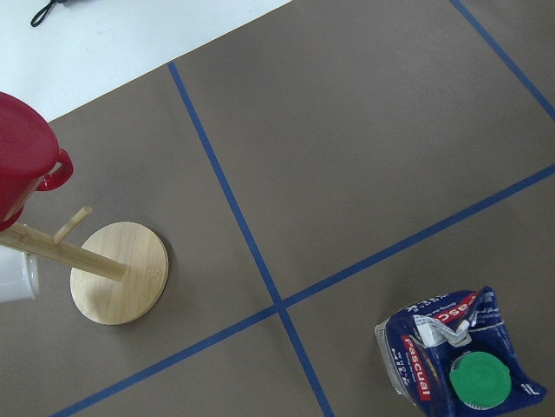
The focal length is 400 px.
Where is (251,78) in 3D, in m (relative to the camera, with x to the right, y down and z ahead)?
(-0.038, -0.187, 0.572)

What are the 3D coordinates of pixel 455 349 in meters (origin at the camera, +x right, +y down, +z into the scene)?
(0.113, 0.088, 0.256)

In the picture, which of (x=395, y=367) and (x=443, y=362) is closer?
(x=443, y=362)

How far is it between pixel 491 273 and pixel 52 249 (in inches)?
17.64

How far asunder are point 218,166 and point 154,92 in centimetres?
16.3

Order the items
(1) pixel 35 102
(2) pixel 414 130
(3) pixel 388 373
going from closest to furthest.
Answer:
(3) pixel 388 373, (2) pixel 414 130, (1) pixel 35 102

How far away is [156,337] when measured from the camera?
0.48m

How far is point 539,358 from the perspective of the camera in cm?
40.9

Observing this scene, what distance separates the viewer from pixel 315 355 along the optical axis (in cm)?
44.4

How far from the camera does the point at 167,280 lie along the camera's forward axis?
49.8 centimetres

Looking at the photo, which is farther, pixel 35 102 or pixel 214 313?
pixel 35 102

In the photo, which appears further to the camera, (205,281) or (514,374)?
(205,281)

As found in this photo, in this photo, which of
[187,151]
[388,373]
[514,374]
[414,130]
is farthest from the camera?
[187,151]

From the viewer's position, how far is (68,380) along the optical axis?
478mm

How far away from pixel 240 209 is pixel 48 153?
0.897ft

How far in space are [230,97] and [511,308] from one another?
0.43 m

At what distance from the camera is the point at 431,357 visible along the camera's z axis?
249 millimetres

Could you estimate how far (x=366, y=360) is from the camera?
0.43 metres

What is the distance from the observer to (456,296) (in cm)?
30.1

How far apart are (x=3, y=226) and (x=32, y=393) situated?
303mm

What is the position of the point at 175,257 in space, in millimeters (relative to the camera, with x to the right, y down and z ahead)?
(-128, 58, 506)

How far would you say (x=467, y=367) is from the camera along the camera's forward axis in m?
0.25

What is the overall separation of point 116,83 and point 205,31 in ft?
0.62
